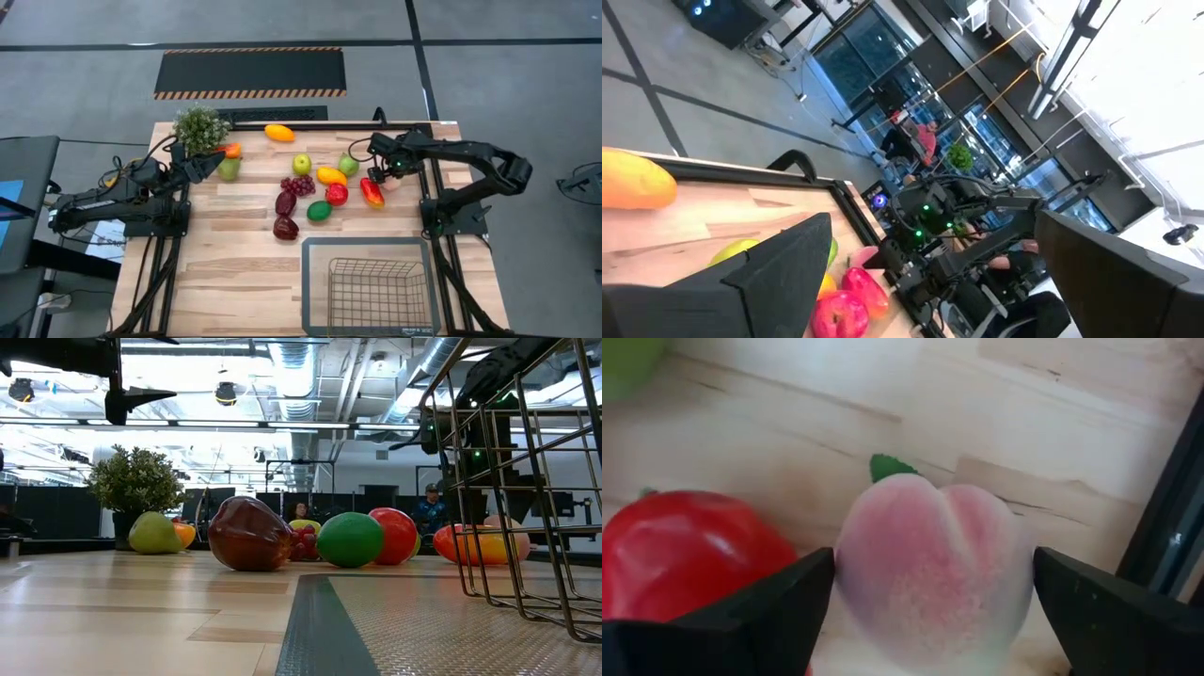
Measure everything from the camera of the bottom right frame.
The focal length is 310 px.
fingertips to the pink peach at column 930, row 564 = 0.3 in
